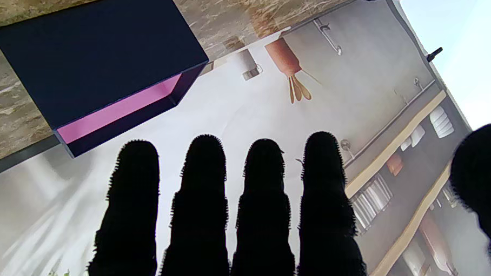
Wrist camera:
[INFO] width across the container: 0.124 m
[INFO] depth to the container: 0.209 m
